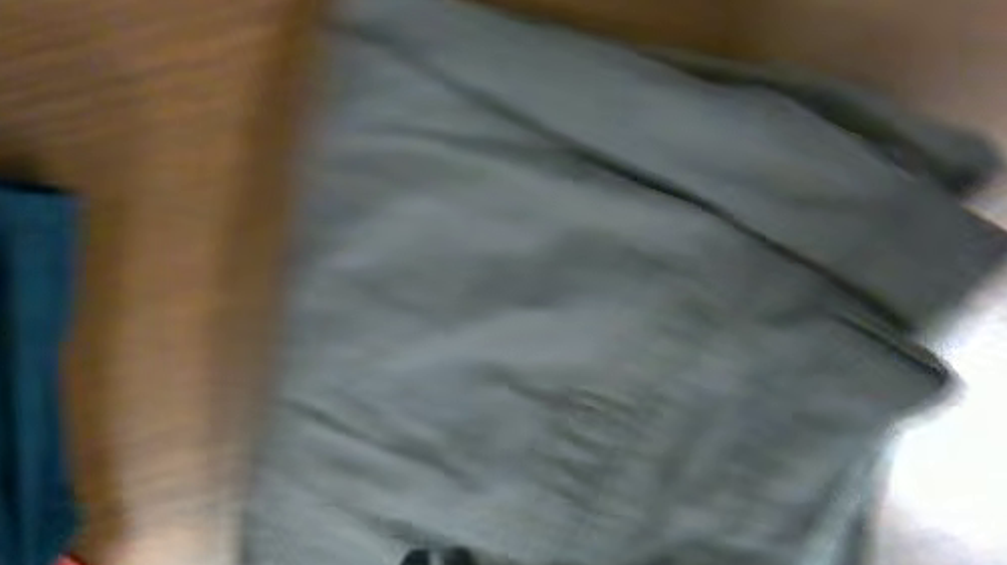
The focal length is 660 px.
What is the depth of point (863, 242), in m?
0.251
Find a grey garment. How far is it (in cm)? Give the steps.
Pixel: (634, 258)
Edge pixels: (290, 301), (888, 429)
Size in pixels = sqrt((888 - 290)^2 + (429 - 301)^2) = 612 px
Physical size: about 24.8 cm
Depth = focal length * physical size / size in pixels = 660 * 24.8 / 612 = 26.7 cm
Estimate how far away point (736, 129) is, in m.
0.247
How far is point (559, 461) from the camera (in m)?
0.276
